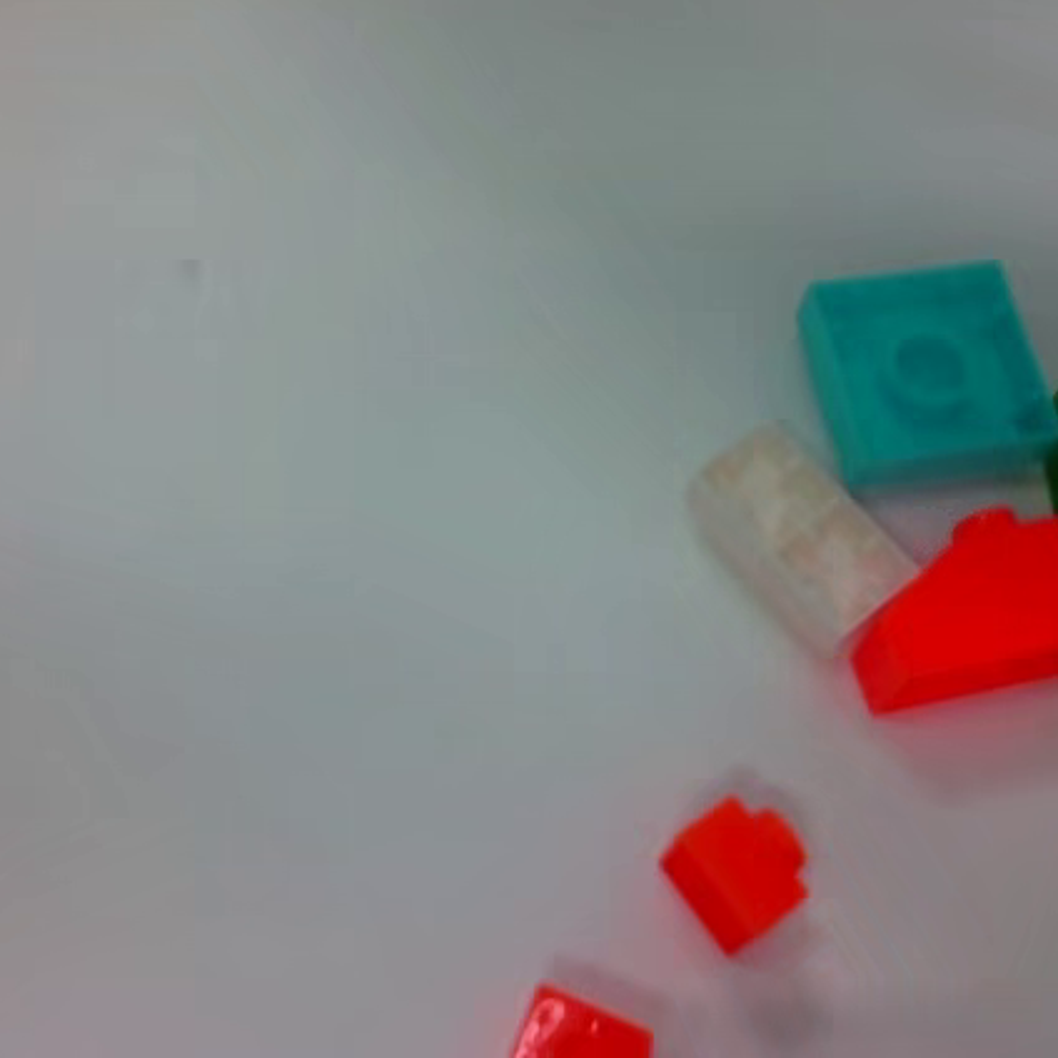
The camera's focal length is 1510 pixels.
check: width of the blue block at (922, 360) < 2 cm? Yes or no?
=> no
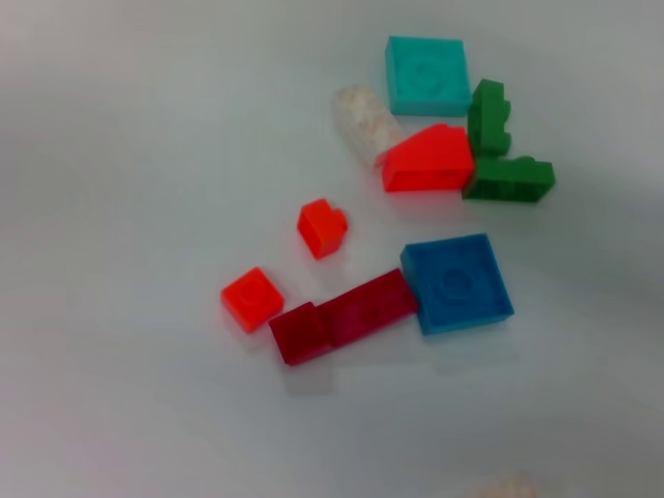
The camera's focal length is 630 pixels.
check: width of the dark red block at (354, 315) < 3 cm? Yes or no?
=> yes
